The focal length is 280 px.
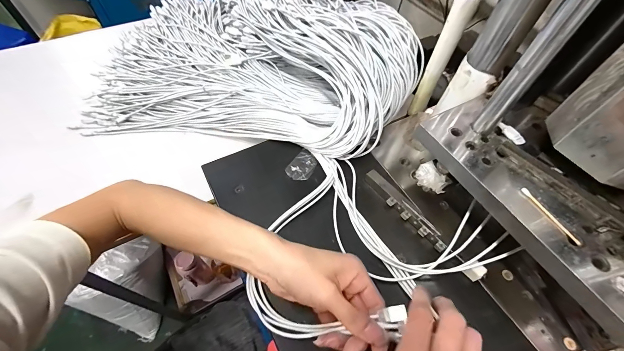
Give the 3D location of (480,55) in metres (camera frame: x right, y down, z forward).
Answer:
(0.228, -0.162, 0.377)

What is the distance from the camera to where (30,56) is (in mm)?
638

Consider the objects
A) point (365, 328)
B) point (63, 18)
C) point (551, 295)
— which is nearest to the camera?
point (365, 328)

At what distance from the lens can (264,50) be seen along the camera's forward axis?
549 millimetres

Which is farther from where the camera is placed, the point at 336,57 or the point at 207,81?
the point at 207,81

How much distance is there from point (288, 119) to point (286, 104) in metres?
0.036

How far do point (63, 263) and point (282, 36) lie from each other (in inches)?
17.30

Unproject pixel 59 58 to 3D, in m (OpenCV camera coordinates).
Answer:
(-0.572, -0.264, 0.633)

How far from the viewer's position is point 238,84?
20.56 inches

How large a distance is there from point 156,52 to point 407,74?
50.4 centimetres

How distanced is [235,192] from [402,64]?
0.329 m

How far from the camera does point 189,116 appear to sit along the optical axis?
1.756 feet

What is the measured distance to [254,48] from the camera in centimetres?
55.8

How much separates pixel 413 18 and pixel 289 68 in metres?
1.808

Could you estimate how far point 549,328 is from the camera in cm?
34.0

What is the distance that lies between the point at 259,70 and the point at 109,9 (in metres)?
0.736

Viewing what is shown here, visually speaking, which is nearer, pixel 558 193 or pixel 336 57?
pixel 558 193

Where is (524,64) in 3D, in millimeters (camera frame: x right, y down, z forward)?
(213, -111, 280)

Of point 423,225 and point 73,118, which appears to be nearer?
point 423,225

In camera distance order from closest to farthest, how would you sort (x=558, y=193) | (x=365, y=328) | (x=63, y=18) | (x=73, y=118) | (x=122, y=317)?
(x=365, y=328) < (x=558, y=193) < (x=73, y=118) < (x=122, y=317) < (x=63, y=18)

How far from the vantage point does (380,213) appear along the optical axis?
1.418ft

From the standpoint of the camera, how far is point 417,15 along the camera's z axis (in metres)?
1.950

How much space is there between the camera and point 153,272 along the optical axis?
3.309 feet
